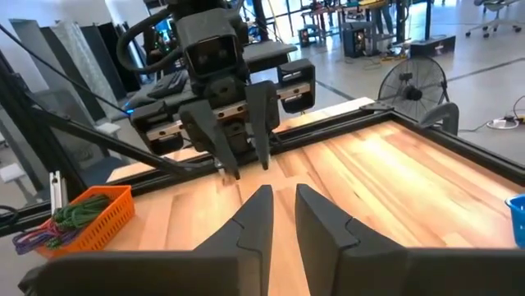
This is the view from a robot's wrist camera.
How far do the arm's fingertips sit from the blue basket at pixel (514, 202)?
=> Around 31.9 cm, I'd say.
